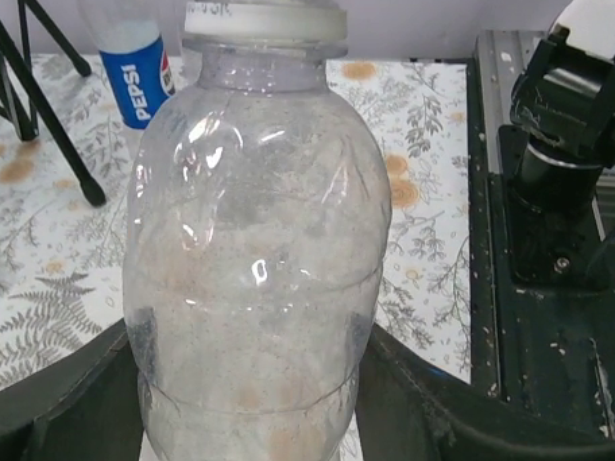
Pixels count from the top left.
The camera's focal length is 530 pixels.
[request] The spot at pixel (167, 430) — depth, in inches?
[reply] 4.3 inches
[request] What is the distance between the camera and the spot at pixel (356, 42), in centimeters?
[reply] 71.1 centimeters
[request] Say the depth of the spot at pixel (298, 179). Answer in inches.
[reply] 3.8 inches
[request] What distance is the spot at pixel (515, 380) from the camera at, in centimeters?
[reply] 37.8 centimeters
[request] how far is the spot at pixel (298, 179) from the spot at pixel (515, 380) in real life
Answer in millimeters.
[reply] 339 millimeters
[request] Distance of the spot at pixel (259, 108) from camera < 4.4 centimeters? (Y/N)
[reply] N
